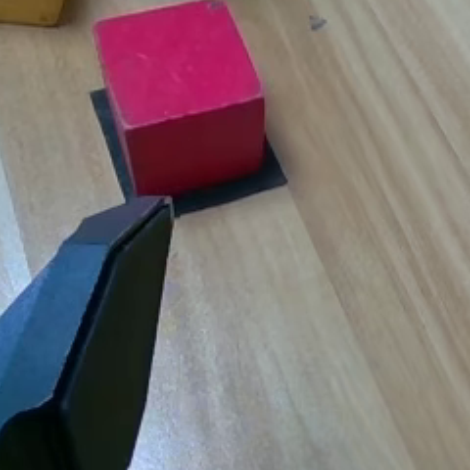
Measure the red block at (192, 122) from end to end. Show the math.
Real size ~ 5.4 cm
Endpoints: (164, 8), (208, 185)
Size in the image = sqrt((208 - 164)**2 + (185 - 8)**2) = 182 px
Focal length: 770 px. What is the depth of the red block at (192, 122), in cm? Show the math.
Distance from the camera = focal length * real size / size in the image = 770 * 5.4 / 182 = 22.8 cm
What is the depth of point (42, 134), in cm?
24.7
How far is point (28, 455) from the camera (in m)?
0.079
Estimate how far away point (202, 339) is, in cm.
21.7
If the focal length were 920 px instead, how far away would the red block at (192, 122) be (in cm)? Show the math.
Distance from the camera = focal length * real size / size in the image = 920 * 5.4 / 182 = 27.3 cm
